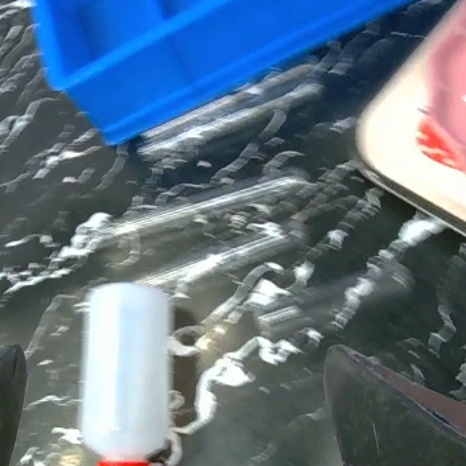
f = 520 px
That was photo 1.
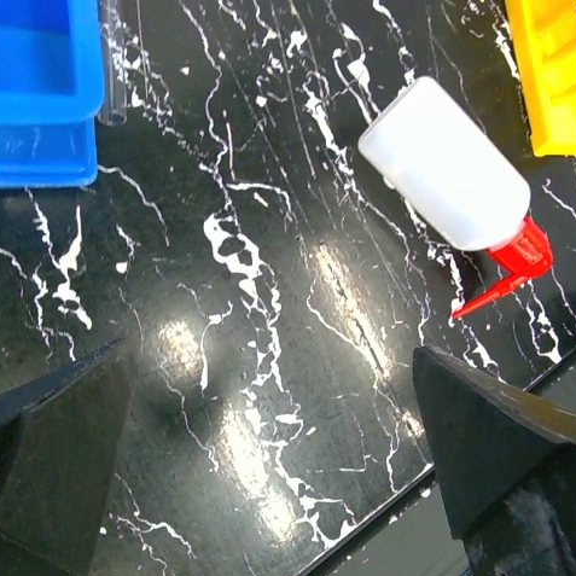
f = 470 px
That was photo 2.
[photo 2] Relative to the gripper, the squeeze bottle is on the right.
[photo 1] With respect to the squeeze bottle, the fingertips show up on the right side of the frame.
